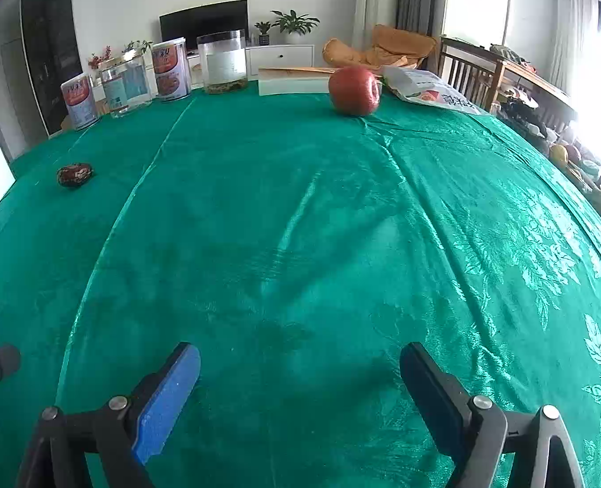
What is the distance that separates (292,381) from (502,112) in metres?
0.85

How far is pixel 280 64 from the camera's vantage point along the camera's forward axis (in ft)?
7.31

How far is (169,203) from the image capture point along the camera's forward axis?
0.636ft

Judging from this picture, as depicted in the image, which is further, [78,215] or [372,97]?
[372,97]

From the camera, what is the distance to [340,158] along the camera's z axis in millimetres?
239

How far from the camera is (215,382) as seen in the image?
4.15 inches

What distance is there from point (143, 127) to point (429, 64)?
2.29 metres

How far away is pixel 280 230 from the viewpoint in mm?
172

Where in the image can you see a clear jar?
(126, 86)

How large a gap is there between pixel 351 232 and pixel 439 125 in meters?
0.28

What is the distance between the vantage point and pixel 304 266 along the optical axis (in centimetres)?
15.1

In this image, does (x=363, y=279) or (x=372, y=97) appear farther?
(x=372, y=97)

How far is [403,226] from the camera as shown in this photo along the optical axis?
0.18m

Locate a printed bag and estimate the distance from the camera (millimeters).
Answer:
(432, 90), 357 millimeters

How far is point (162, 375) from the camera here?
8.1cm

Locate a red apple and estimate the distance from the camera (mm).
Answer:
[355, 90], 280 mm

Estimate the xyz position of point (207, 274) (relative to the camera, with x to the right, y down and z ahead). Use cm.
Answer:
(-5.2, 1.7, 14.7)

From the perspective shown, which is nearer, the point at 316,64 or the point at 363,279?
the point at 363,279

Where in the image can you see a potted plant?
(294, 24)

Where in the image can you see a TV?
(205, 21)

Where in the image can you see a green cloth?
[294,241]

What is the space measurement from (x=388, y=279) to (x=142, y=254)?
0.505 feet

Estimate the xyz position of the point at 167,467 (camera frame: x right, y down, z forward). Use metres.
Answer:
(-0.057, 0.092, 0.075)
